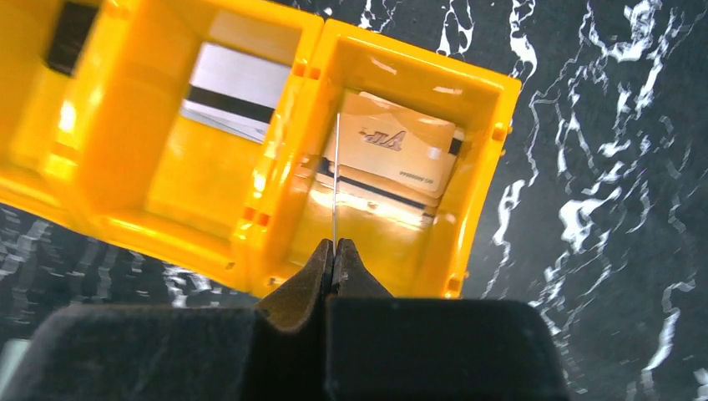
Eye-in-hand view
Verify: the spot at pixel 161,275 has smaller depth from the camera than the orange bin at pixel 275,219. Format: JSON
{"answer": false}

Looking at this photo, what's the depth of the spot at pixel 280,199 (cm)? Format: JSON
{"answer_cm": 20.6}

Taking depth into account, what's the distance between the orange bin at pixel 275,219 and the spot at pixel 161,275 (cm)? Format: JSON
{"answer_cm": 13.9}

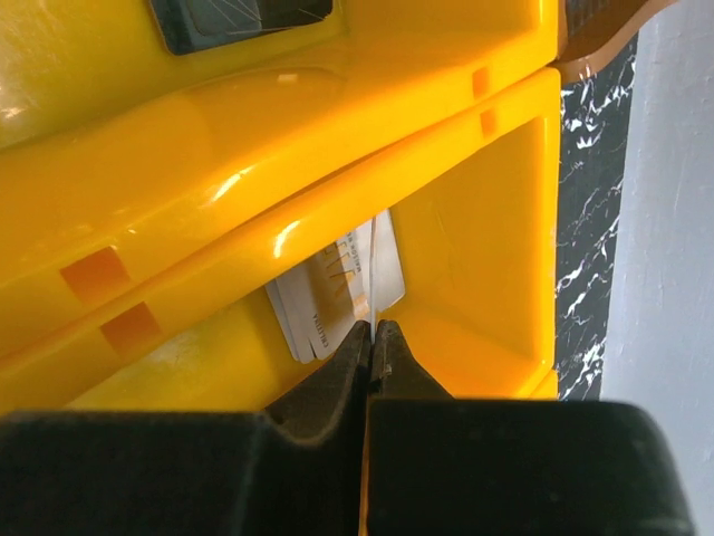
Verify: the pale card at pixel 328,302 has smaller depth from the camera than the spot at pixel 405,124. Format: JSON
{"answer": false}

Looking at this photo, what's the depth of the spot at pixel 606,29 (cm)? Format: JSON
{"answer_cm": 22.2}

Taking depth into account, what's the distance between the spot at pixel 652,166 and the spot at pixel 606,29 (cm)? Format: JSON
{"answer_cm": 20.4}

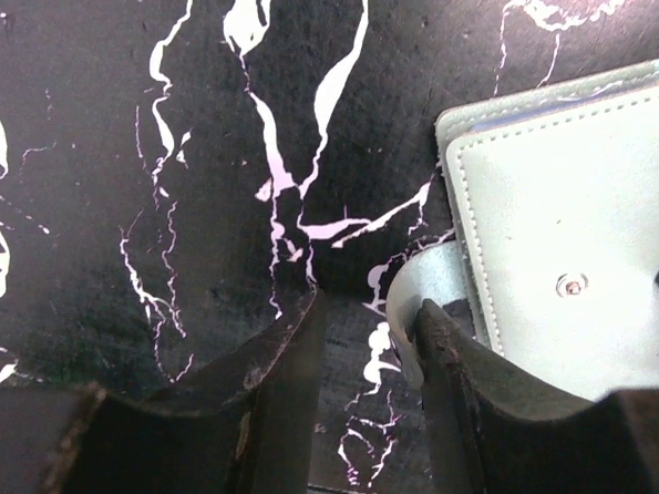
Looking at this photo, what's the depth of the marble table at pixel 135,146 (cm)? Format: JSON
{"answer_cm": 14.8}

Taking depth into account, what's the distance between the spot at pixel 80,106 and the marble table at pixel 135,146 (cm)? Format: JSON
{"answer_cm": 1.8}

